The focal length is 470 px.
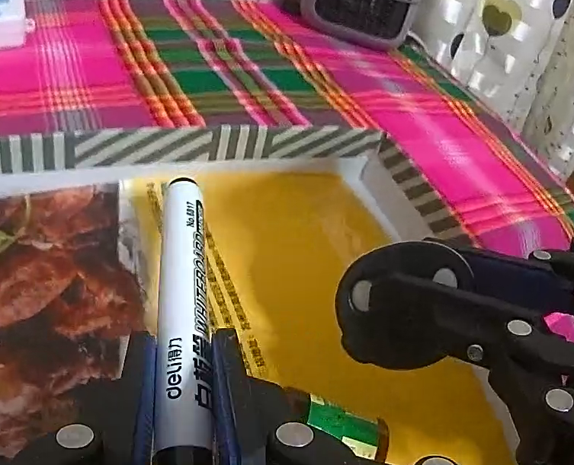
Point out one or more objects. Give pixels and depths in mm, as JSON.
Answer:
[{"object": "tray", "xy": [106, 157], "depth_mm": 205}, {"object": "bottle", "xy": [342, 419], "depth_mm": 138}]

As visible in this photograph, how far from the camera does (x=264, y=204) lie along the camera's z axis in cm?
24.0

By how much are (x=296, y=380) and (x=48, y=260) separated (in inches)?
4.44

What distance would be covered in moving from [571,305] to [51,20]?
412 mm

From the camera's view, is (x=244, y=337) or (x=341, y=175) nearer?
(x=244, y=337)

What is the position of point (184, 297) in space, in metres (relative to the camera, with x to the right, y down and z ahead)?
(-0.028, 0.018, 0.127)

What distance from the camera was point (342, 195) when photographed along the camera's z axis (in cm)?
26.7

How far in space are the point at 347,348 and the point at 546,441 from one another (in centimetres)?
7.9

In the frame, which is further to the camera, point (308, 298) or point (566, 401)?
point (308, 298)

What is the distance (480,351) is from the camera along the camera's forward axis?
116mm

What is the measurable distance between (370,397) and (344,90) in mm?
266

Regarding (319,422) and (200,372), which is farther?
(319,422)

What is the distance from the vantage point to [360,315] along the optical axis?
0.149 meters

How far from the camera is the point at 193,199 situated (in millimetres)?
165

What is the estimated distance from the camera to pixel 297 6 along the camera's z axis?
0.494 meters

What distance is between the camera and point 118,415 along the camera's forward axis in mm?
82

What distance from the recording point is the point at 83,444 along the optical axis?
70mm

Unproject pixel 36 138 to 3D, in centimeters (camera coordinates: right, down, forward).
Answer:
(-10.9, -4.2, 18.3)
